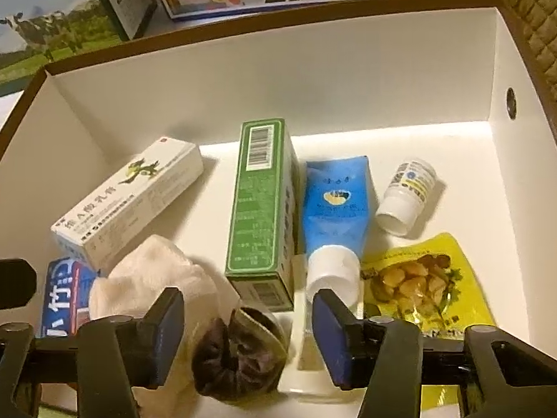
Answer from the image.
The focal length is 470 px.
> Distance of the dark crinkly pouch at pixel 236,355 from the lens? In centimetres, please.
Depth: 24.2cm.
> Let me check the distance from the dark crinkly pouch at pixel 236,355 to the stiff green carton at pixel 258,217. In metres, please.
0.079m or so.
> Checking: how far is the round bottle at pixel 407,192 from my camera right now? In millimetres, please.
284mm.
